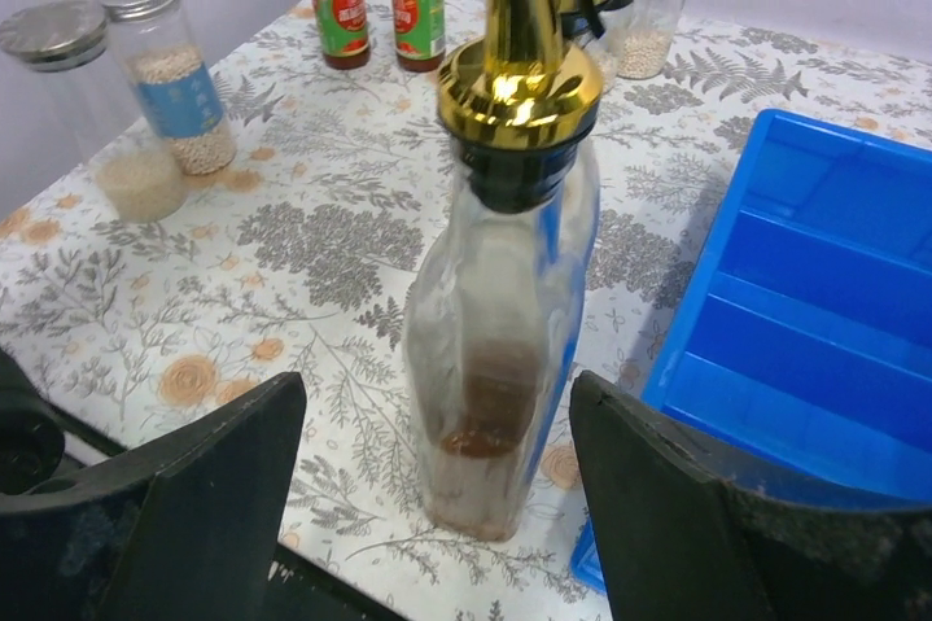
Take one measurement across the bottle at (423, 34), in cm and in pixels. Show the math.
Actual size ≈ 4.8 cm
Endpoints: (395, 36), (443, 34)
Apparent size = √((443 - 395)² + (36 - 34)²) = 48 px
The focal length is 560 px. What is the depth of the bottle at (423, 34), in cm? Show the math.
Depth = focal length × actual size / apparent size = 560 × 4.8 / 48 = 56.0 cm
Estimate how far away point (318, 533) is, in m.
0.316
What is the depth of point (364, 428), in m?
0.353
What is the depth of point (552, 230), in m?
0.145
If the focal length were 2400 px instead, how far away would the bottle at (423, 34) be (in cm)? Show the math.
Depth = focal length × actual size / apparent size = 2400 × 4.8 / 48 = 240.0 cm
